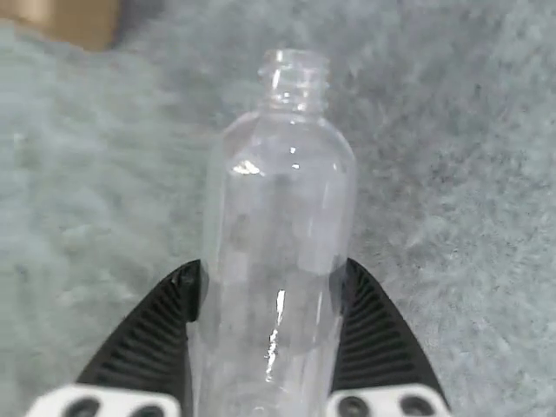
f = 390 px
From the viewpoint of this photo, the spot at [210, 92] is 0.152 m away.
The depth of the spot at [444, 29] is 0.155 m.
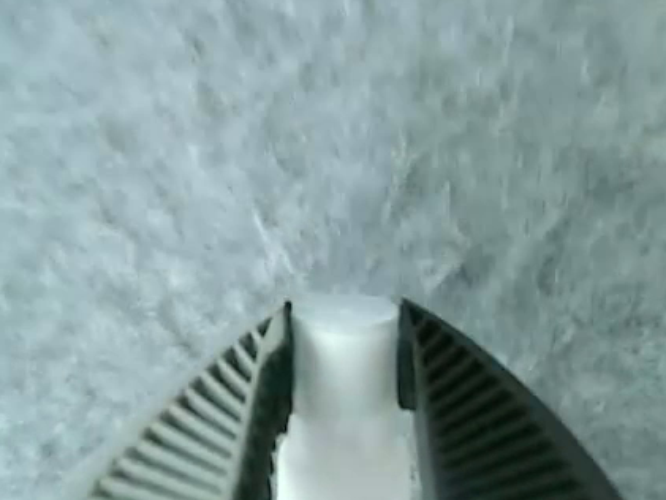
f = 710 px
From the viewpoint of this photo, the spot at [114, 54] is 0.239 m away.
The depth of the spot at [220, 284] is 0.220 m.
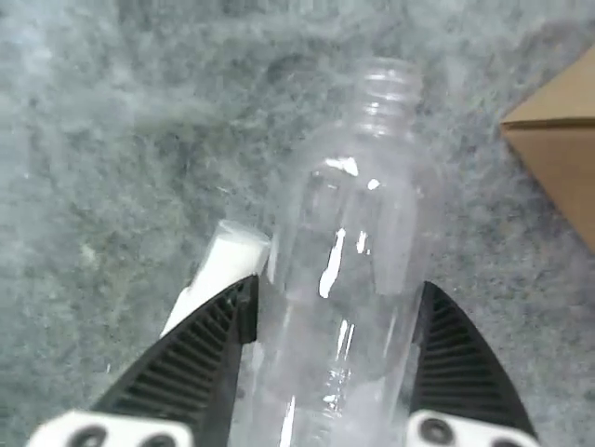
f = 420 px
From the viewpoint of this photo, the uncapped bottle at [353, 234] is 0.120 m away.
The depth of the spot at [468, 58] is 0.127 m.
